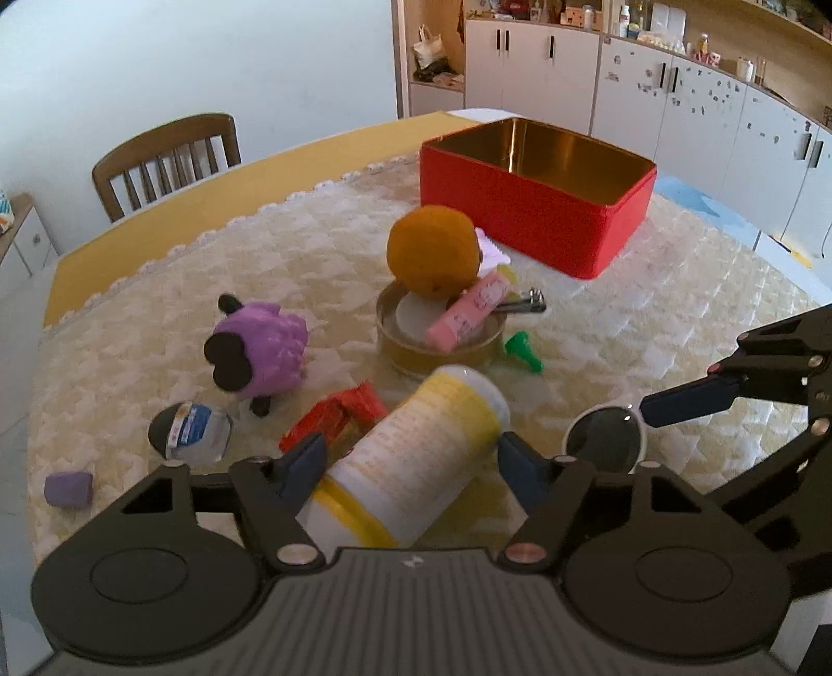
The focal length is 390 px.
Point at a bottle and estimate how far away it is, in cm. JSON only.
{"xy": [411, 466], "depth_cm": 13.6}
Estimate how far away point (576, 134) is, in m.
0.36
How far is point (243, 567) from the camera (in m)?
0.05
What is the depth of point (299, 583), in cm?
5.1
